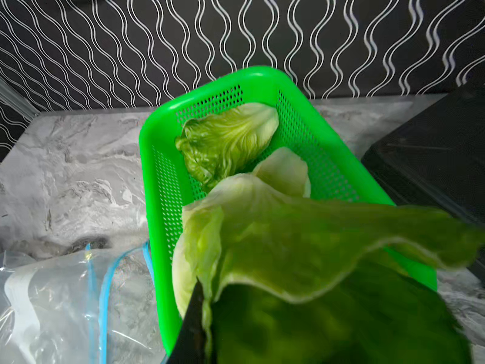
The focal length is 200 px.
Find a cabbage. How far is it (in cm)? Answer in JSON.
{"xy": [220, 142], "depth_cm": 30.3}
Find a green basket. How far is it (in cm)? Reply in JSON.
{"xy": [341, 180], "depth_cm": 24.7}
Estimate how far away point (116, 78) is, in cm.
51.1
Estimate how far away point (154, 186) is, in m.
0.304
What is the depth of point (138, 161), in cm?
46.0
